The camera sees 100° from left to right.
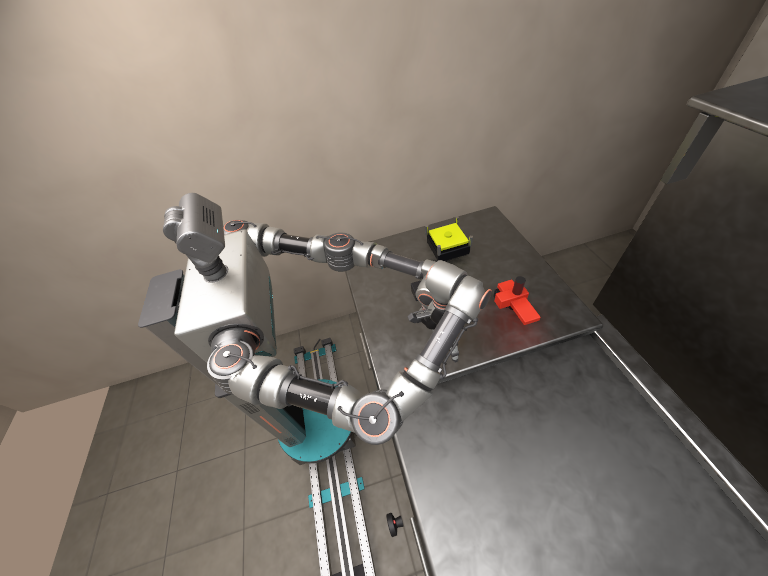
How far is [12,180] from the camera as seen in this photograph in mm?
1282

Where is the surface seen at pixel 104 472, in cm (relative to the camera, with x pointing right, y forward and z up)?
(-168.3, 193.1, -111.1)

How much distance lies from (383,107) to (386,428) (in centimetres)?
137.7

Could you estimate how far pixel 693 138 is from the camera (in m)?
1.00

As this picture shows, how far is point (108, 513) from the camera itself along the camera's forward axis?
178.4 centimetres

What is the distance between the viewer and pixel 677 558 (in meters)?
0.80

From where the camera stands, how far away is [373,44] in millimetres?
1282

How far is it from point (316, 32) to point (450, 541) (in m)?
1.74

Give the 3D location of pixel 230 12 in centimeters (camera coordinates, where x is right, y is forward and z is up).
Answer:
(-53.0, 110.6, 95.1)

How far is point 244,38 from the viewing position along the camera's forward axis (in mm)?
1164

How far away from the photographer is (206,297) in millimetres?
833

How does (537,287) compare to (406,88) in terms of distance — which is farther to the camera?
(406,88)

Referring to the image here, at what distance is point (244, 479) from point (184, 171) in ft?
5.40

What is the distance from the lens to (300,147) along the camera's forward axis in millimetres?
1490

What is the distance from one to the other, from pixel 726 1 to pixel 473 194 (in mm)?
1422

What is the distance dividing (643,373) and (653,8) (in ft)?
5.45

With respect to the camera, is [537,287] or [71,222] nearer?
[537,287]

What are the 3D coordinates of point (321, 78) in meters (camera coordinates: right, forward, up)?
(-0.257, 1.317, 0.860)

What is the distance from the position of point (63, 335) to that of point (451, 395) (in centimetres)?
226.2

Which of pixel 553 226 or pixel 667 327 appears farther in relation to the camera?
pixel 553 226

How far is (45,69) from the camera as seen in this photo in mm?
1084

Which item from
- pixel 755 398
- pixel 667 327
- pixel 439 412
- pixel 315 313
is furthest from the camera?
pixel 315 313

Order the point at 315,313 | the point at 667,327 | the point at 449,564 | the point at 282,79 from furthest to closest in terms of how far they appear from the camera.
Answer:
the point at 315,313
the point at 667,327
the point at 282,79
the point at 449,564
